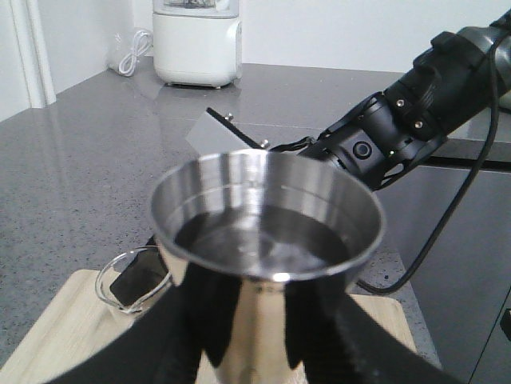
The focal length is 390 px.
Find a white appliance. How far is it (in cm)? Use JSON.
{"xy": [197, 40], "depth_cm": 83.8}
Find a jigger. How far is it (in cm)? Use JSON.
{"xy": [267, 216], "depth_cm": 11.2}
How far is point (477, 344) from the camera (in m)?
0.966
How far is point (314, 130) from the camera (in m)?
0.720
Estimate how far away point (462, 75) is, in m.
0.273
